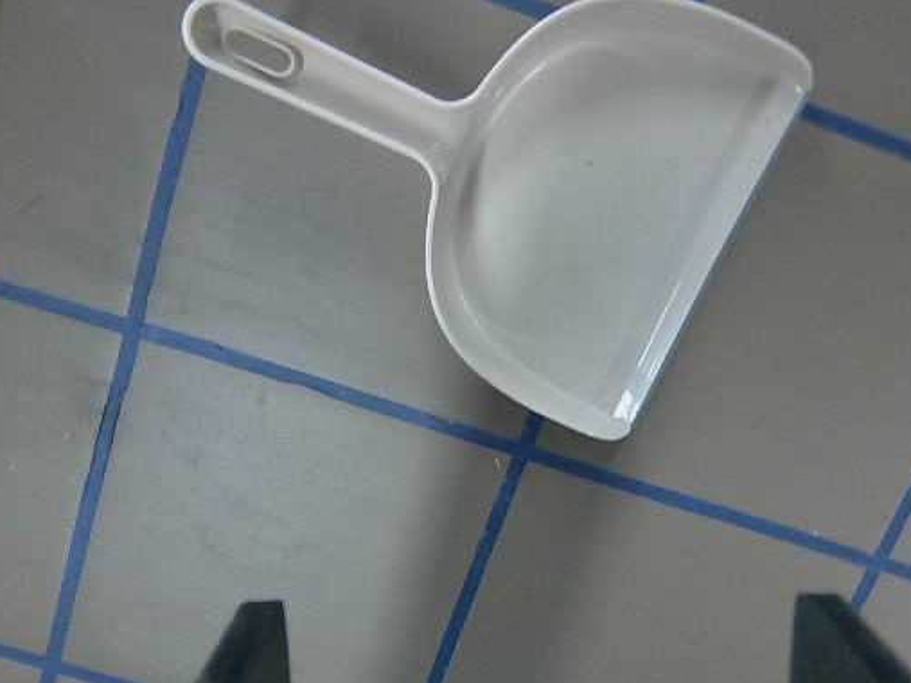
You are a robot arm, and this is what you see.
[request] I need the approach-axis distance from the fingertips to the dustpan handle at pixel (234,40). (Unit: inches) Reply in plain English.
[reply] The along-axis distance from the fingertips to the dustpan handle works out to 11.1 inches.
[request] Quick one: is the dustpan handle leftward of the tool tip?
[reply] Yes
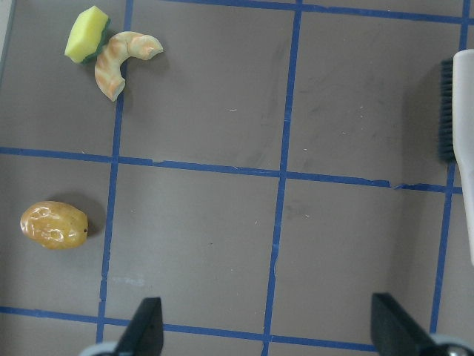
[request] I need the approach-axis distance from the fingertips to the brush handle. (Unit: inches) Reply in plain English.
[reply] The along-axis distance from the fingertips to the brush handle works out to 11.5 inches.
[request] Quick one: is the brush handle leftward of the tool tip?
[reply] No
